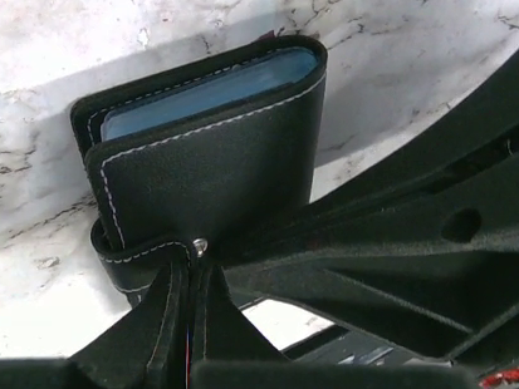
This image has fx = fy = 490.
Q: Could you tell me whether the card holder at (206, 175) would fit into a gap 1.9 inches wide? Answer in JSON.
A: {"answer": false}
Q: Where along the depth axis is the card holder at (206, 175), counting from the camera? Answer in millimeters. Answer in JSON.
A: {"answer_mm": 137}
